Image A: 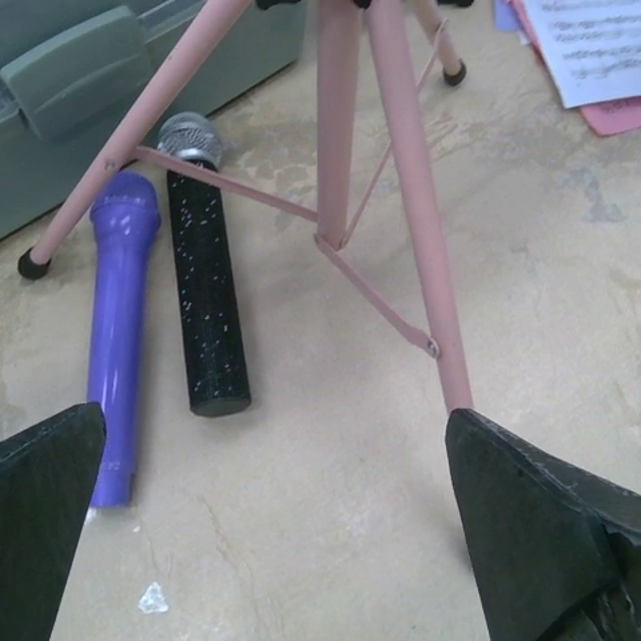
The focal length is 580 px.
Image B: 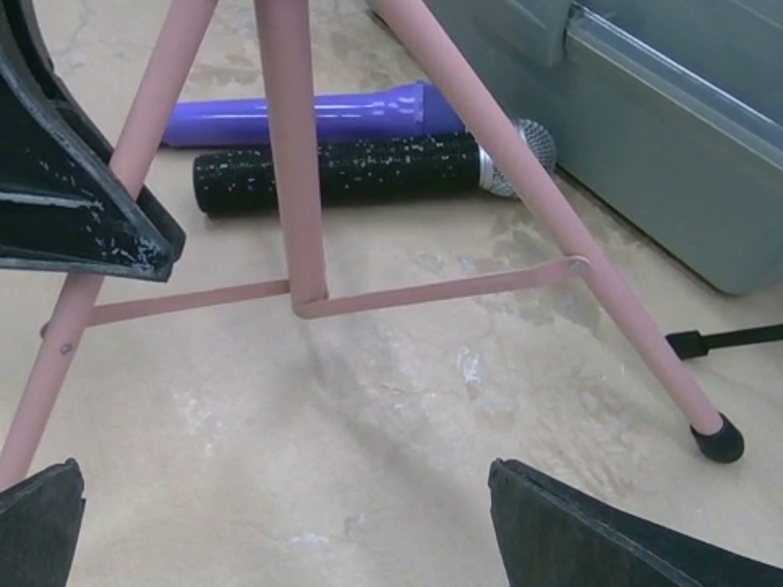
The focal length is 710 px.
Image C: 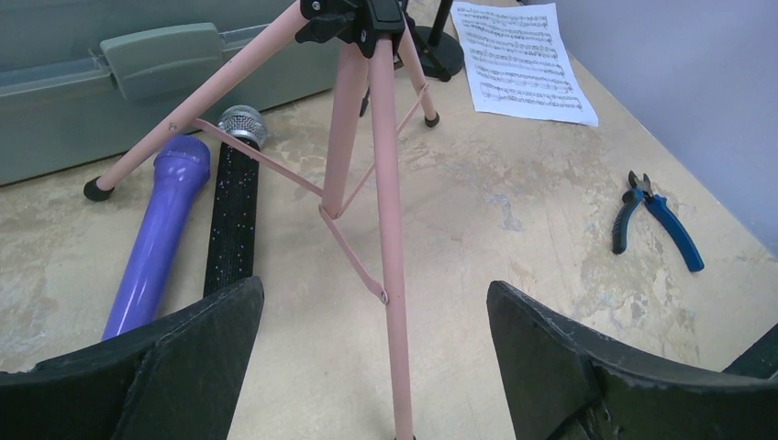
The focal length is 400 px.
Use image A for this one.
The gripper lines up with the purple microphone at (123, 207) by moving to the left.
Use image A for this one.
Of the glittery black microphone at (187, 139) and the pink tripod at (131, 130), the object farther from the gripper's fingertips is the glittery black microphone.
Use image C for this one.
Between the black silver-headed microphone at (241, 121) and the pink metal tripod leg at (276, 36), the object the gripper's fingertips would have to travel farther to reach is the black silver-headed microphone.
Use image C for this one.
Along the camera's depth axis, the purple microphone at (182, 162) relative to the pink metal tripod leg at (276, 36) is farther.
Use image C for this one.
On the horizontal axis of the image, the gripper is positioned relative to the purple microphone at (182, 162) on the right.
